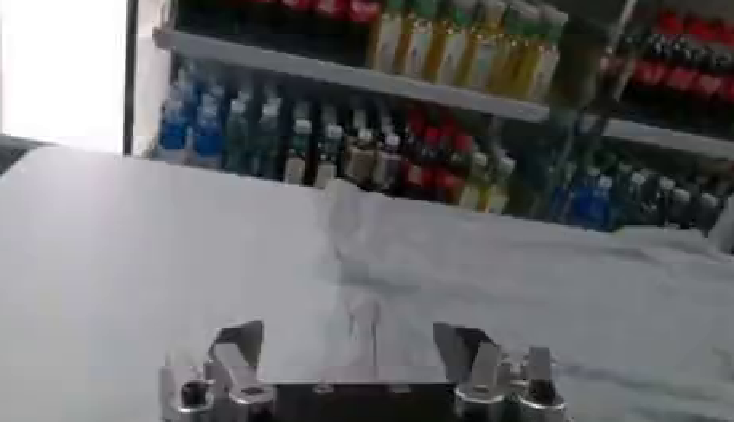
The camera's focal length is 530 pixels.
Prompt: Is the distance from the camera to the surface at (x=386, y=107) greater than the distance to the shirt at (x=542, y=298)? Yes or no?
Response: yes

Prompt: Estimate how far from the lens the surface at (x=654, y=275) is. [mm] Answer in a sentence.
Response: The depth of the surface at (x=654, y=275) is 469 millimeters.

Prompt: For the surface at (x=574, y=91) and the surface at (x=15, y=222), whose distance to the camera is larger? Answer in a sentence.
Response: Depth comparison of the surface at (x=574, y=91) and the surface at (x=15, y=222): the farther is the surface at (x=574, y=91).

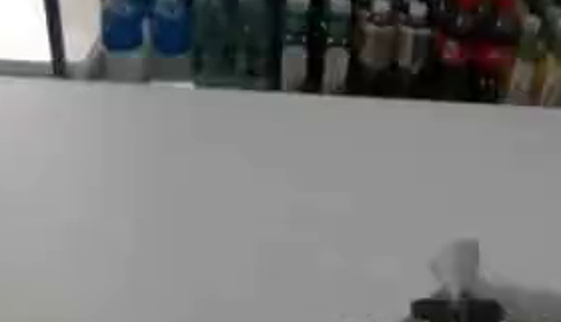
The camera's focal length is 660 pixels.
Prompt: Is the distance from the camera to the surface at (x=75, y=33) greater than the distance to the tabletop at (x=77, y=253)? Yes or no?
Response: yes

Prompt: Estimate how far from the lens the surface at (x=281, y=269) is. [mm] Answer in a sentence.
Response: The depth of the surface at (x=281, y=269) is 289 millimeters.

Prompt: For the surface at (x=121, y=303) and the surface at (x=331, y=79), whose distance to the camera is larger? Answer in a sentence.
Response: Depth comparison of the surface at (x=121, y=303) and the surface at (x=331, y=79): the farther is the surface at (x=331, y=79).

